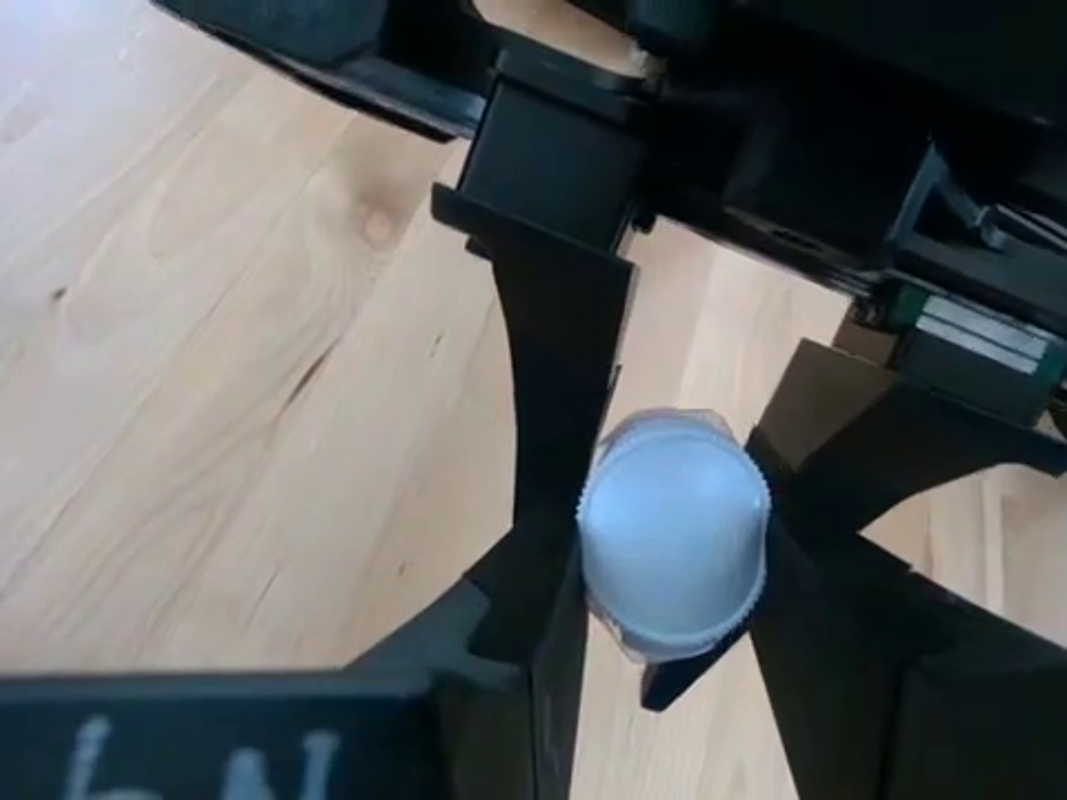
The real width of the white cap near (674, 510) is roughly 0.023 m.
The depth at the white cap near (674, 510) is 0.091 m.
